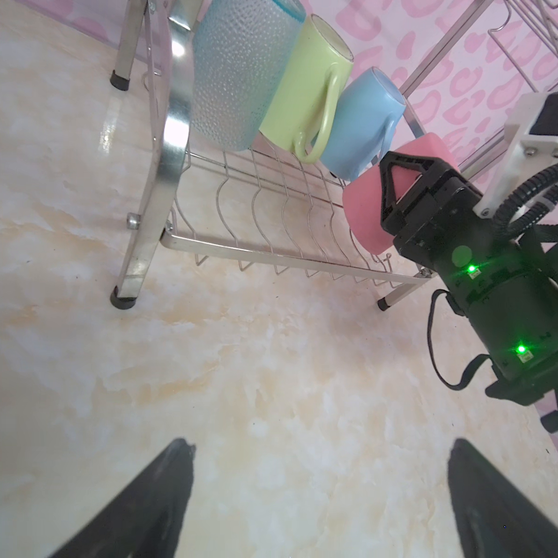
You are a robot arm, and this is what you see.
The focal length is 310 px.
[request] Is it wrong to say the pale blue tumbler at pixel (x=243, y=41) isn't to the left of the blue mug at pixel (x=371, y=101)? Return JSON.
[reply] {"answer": "yes"}
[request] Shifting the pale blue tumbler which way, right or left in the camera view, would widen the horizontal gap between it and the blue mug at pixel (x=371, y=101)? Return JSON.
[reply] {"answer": "left"}
